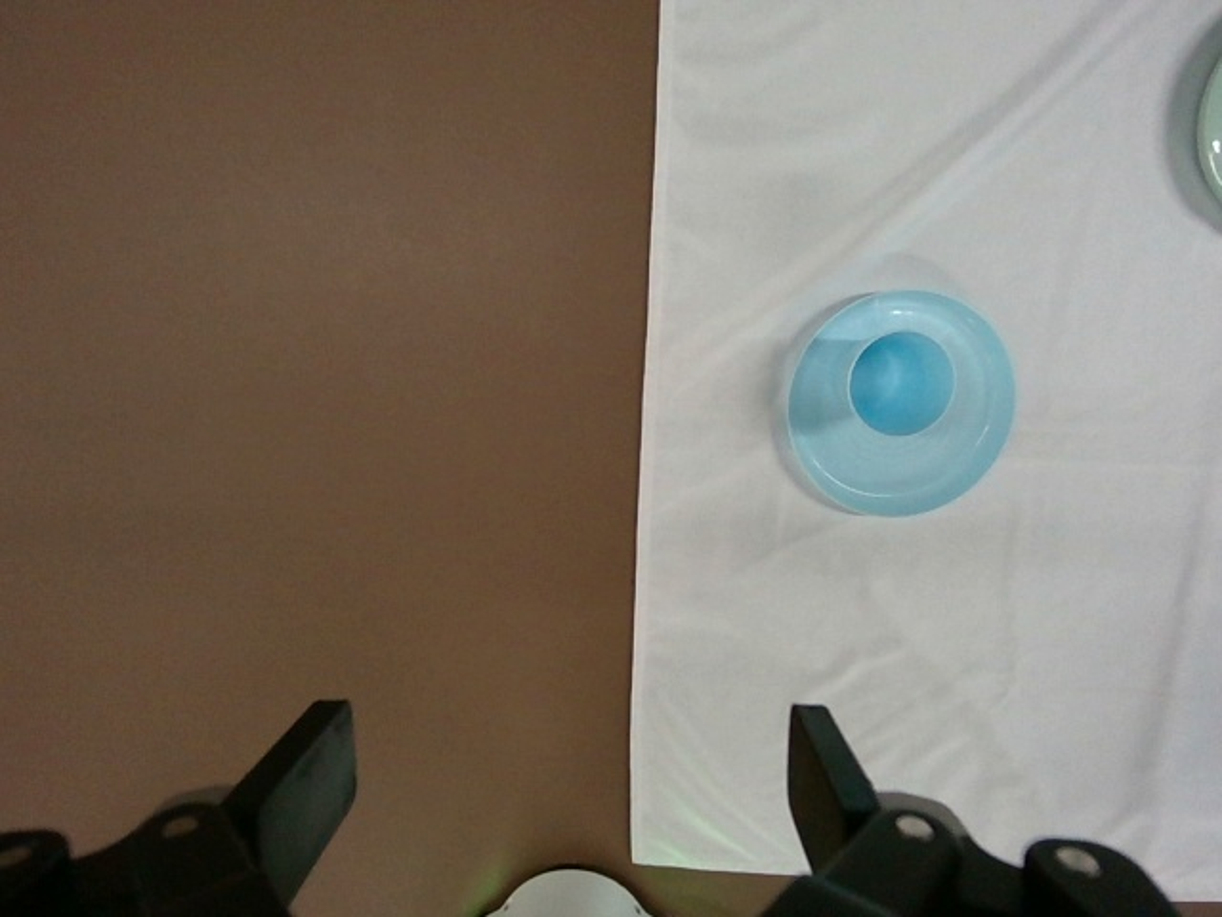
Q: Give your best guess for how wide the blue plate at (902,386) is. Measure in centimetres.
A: 18.5 centimetres
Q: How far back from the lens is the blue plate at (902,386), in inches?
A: 23.5 inches
